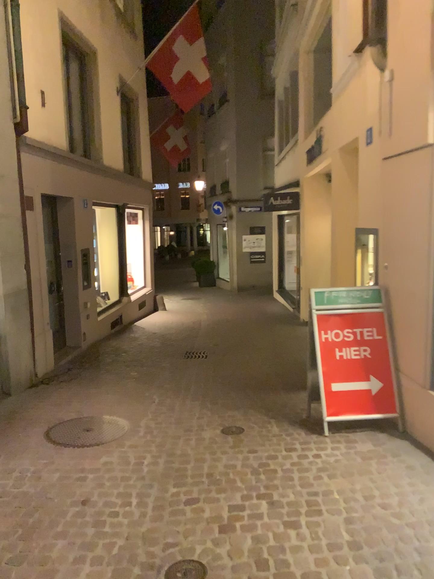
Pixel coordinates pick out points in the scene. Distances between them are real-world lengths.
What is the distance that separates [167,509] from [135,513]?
0.19 m

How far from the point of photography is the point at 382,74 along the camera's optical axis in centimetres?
389

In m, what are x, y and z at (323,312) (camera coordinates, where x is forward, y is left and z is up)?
(4.03, -0.90, -0.24)

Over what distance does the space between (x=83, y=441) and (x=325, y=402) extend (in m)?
1.99

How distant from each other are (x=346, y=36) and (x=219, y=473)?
4066mm

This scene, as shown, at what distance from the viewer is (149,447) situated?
3.77m

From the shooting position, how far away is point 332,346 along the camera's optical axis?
4.00 metres

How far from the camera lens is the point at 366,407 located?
12.9ft

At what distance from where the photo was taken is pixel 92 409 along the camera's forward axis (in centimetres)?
464

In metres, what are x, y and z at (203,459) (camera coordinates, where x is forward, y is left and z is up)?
(3.53, 0.09, -1.30)

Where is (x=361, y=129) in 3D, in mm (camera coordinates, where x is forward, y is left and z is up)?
(4395, -1336, 1414)

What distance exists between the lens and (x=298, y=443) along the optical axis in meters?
3.74

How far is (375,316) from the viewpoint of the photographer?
13.1ft

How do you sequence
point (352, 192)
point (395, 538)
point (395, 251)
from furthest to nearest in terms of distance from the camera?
point (352, 192), point (395, 251), point (395, 538)

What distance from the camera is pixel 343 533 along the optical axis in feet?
8.20

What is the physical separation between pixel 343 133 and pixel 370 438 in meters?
2.87

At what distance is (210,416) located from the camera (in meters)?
4.47

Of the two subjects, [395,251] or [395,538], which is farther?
[395,251]

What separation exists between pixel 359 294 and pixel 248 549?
7.84 ft

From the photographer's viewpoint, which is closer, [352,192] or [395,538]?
[395,538]

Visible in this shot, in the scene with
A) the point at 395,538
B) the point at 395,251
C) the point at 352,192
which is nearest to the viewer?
the point at 395,538

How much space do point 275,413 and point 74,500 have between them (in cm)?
205
